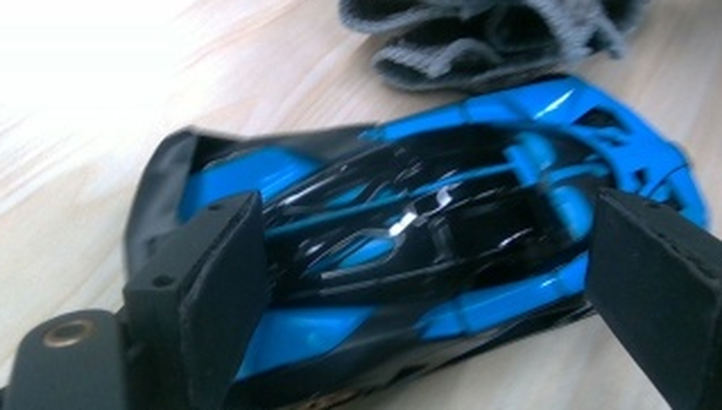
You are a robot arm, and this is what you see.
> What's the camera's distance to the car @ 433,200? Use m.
0.099 m
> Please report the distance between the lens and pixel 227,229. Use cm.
7.9 cm
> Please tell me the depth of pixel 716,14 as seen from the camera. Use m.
0.204 m
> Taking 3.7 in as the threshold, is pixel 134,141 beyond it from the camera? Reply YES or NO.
YES
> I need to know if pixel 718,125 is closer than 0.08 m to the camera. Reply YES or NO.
NO
